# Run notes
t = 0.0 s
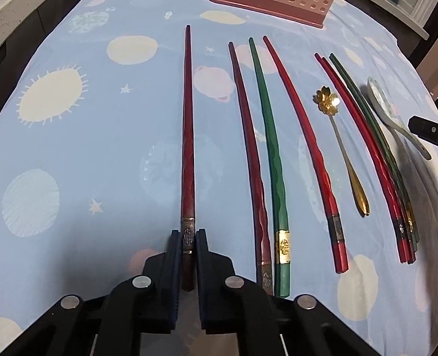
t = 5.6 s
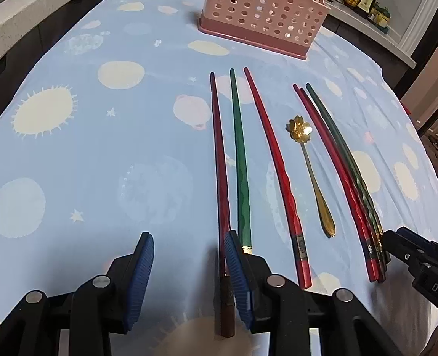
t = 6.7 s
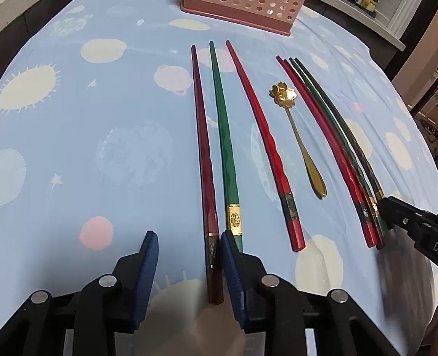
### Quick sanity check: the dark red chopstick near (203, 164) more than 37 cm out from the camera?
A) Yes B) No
B) No

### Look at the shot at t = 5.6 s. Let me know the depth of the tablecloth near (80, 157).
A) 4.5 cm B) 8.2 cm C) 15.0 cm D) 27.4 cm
C) 15.0 cm

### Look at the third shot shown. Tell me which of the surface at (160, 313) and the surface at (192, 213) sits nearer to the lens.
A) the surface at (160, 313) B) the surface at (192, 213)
A) the surface at (160, 313)

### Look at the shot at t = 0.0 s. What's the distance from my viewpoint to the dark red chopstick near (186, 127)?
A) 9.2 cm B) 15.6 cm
B) 15.6 cm

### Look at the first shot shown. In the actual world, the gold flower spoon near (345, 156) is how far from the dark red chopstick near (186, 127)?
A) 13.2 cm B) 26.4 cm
A) 13.2 cm

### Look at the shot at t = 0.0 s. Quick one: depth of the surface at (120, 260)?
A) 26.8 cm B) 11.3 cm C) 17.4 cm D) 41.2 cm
B) 11.3 cm

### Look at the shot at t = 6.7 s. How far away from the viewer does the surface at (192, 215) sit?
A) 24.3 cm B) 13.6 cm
B) 13.6 cm

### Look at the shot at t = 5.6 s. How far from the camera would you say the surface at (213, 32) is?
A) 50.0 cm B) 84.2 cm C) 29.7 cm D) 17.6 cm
C) 29.7 cm

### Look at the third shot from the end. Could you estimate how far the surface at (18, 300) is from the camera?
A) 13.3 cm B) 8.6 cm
B) 8.6 cm

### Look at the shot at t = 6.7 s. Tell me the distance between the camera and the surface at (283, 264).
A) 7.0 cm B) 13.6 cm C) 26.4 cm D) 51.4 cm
B) 13.6 cm

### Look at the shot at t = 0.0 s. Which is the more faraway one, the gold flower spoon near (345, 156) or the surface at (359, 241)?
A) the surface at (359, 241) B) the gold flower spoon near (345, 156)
B) the gold flower spoon near (345, 156)

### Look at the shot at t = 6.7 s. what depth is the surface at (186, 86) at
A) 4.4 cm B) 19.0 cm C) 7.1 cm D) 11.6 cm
B) 19.0 cm

